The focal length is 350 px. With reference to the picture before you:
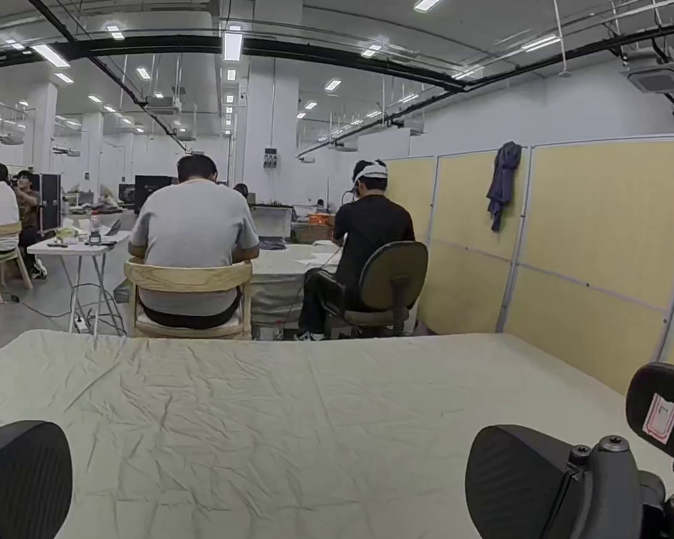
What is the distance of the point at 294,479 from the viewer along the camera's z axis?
59.4cm

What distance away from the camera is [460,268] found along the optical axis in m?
2.39

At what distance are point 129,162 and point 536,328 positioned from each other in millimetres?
7649

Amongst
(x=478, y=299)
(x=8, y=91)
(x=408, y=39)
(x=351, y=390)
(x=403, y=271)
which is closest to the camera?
(x=351, y=390)

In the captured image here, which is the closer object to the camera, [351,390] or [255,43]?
[351,390]

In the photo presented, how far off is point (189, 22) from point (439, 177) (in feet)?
18.10

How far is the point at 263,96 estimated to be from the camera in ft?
20.01

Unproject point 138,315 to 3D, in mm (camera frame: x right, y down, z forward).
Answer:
(-840, 208, 1337)

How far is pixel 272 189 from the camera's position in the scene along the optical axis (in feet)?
21.26

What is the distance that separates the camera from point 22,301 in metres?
2.21

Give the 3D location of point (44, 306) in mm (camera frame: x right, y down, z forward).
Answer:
(-2397, 350, 2214)

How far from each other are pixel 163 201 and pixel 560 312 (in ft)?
6.16

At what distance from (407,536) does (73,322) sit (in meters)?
1.93

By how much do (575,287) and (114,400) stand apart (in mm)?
1894

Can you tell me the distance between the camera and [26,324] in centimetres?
184.2

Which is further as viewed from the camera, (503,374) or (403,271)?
(403,271)

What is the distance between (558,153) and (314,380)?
166.3 cm

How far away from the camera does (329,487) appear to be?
587mm

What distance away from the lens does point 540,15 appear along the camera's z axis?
5.09 m

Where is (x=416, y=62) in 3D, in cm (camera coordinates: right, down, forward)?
(186.6, -437.1, 664.8)

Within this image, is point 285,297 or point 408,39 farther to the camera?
point 408,39

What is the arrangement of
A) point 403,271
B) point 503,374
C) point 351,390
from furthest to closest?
1. point 403,271
2. point 503,374
3. point 351,390

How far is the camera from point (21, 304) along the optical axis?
7.077ft
